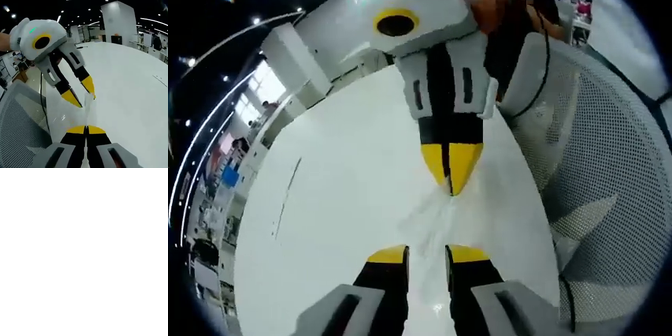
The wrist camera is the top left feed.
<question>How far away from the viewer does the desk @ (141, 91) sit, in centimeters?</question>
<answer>23.9 centimeters</answer>
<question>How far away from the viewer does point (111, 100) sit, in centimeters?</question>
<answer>23.4 centimeters</answer>
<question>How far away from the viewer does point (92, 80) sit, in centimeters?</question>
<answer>34.0 centimeters</answer>
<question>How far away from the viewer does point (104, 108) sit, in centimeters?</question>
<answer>21.6 centimeters</answer>
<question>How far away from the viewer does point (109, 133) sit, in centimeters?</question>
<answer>15.0 centimeters</answer>
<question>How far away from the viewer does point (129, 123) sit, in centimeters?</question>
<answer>15.8 centimeters</answer>
